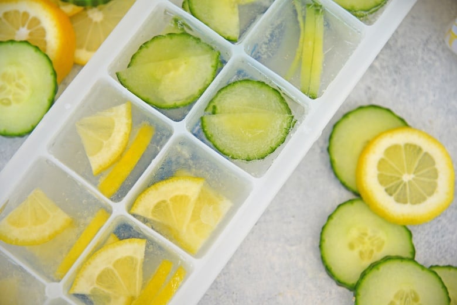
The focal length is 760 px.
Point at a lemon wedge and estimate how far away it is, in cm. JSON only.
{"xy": [112, 272], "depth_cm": 34.9}
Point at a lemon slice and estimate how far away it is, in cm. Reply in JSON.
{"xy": [406, 176], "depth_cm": 37.9}
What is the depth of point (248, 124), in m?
0.357
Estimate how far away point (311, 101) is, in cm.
36.1
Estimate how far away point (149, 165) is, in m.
0.356
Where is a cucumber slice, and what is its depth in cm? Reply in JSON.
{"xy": [171, 70], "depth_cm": 35.9}
